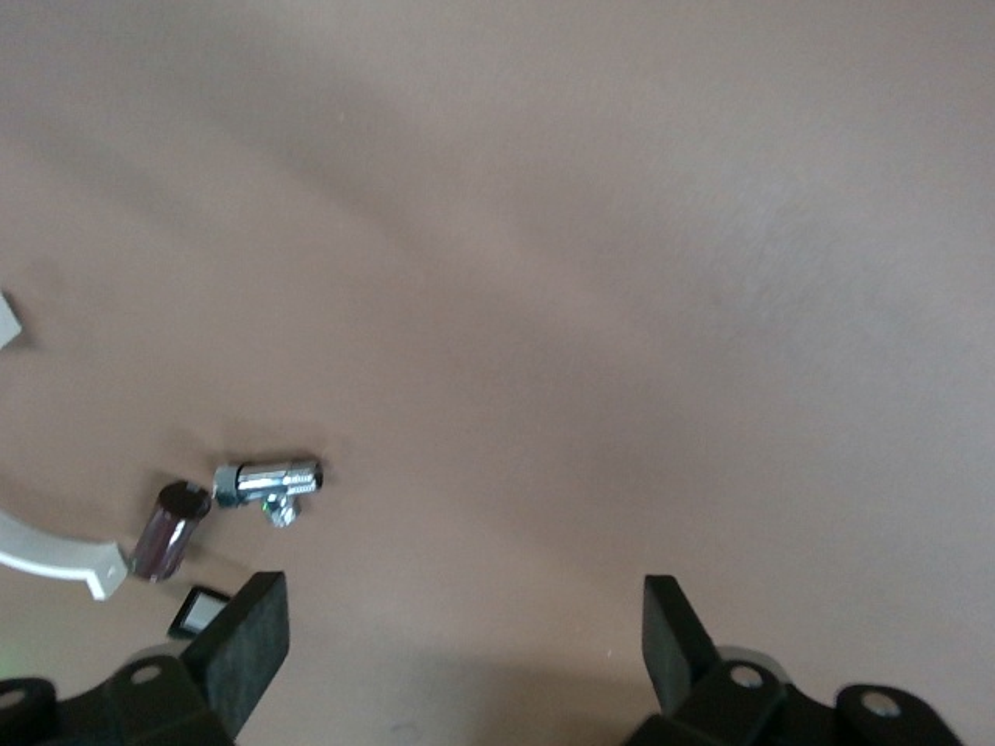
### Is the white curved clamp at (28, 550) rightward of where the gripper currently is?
No.

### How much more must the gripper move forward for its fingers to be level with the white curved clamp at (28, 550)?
About 0.201 meters.

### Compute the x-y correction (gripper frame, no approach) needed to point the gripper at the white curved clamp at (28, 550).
Left 0.283 meters, down 0.062 meters.

